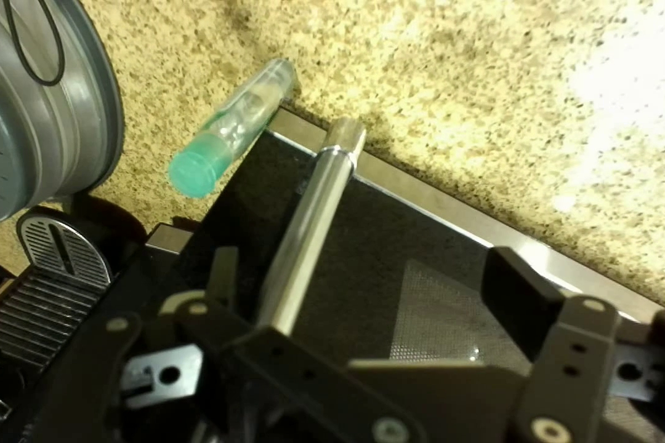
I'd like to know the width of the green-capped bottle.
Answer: 2.4 cm
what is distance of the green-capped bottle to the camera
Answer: 22.0 cm
